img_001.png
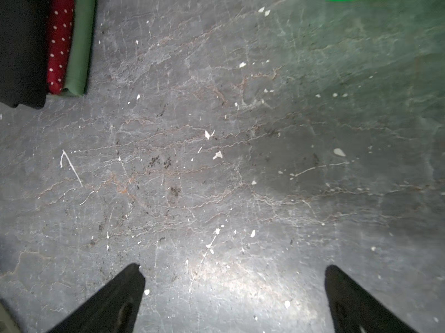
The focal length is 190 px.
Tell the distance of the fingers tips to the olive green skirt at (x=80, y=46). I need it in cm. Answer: ~33.2 centimeters.
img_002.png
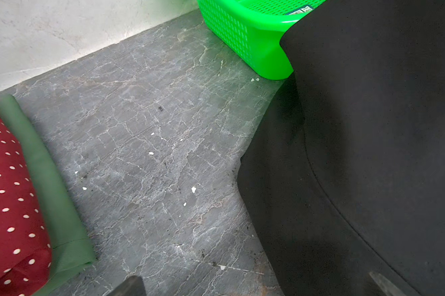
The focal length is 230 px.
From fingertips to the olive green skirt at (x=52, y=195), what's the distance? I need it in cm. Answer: ~22.5 centimeters.
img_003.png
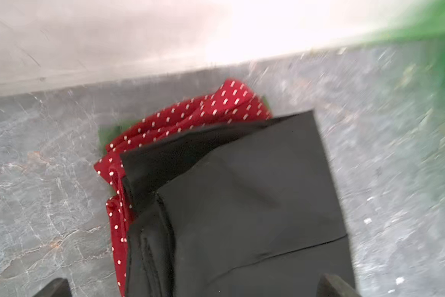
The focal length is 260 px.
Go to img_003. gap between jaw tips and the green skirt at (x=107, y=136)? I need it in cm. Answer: ~25.3 centimeters.
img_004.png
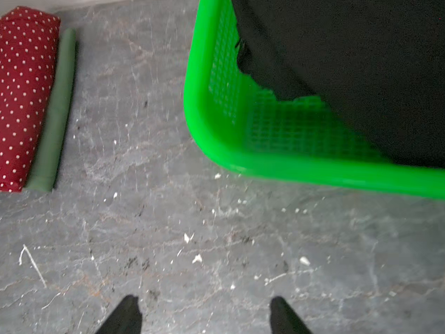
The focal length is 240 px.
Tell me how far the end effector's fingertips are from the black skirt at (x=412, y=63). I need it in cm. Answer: ~18.1 centimeters.
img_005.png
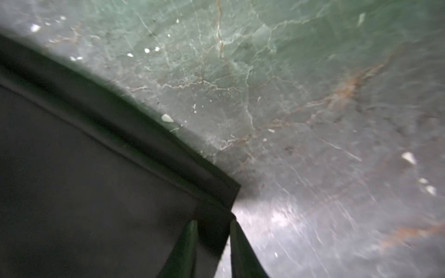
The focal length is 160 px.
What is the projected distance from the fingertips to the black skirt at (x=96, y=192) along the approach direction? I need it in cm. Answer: ~2.4 centimeters.
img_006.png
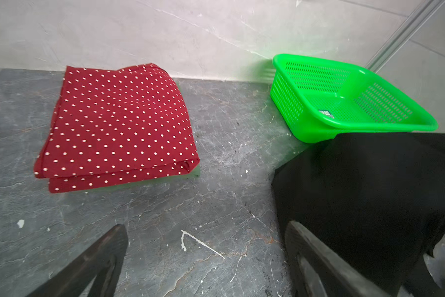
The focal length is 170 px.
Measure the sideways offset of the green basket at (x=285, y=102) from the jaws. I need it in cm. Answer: Right 19.7 centimeters.
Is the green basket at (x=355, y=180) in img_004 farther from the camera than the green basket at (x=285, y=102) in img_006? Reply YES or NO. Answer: NO.
